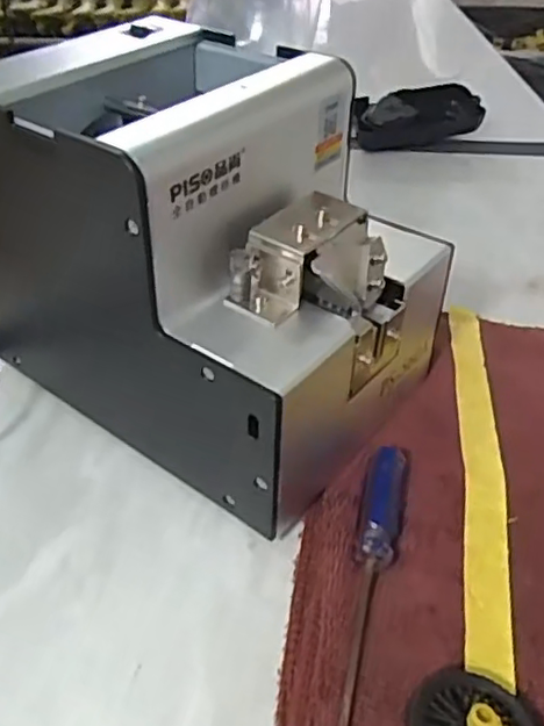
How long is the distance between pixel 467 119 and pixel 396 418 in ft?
1.161

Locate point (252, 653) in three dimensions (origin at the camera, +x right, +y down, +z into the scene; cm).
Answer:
(-0.7, 10.0, 25.1)

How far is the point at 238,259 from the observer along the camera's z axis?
25.7 centimetres

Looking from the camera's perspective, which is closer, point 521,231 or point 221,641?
point 221,641

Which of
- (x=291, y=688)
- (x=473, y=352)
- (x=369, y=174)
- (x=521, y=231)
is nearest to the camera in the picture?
(x=291, y=688)

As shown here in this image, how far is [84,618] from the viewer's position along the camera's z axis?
0.256 m

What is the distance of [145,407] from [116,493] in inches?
1.59

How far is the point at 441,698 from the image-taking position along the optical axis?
227mm

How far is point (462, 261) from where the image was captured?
17.57 inches

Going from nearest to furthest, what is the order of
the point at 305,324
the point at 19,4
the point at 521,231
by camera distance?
the point at 305,324, the point at 521,231, the point at 19,4

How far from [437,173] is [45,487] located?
40.5 cm

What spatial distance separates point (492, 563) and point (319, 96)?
0.190 m

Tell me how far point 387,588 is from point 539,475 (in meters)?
0.089

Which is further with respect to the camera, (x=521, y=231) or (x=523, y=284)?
(x=521, y=231)

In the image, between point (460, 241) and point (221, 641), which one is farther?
point (460, 241)

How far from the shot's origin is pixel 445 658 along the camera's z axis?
0.795 feet

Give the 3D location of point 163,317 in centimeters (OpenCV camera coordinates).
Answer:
(-3.9, -1.6, 25.6)

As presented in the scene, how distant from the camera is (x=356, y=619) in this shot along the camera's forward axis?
25.0cm

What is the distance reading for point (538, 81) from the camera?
3.942ft

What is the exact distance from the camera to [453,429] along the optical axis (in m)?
0.322

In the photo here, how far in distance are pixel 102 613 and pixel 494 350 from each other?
230 millimetres

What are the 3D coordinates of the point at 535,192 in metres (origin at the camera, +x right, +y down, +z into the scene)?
(0.195, -0.127, 0.536)

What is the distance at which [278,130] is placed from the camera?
0.272 m
